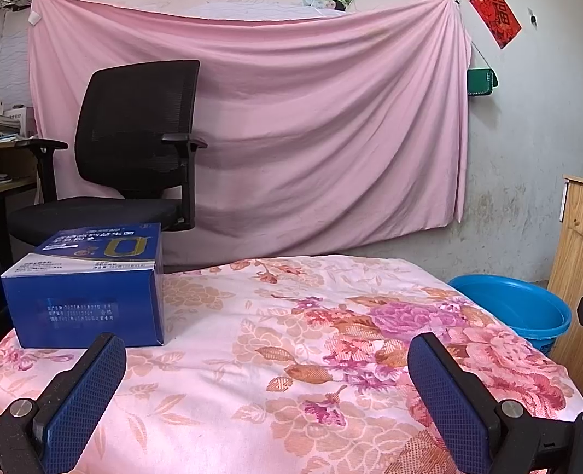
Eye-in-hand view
The point at <398, 174> has a depth from the camera of 1.4 m.
The point at <140, 407> has a depth from the camera of 0.2 m.
The point at <513, 271> has a depth from the camera of 1.8 m.
The point at <350, 213> has a depth from the camera of 1.4 m.
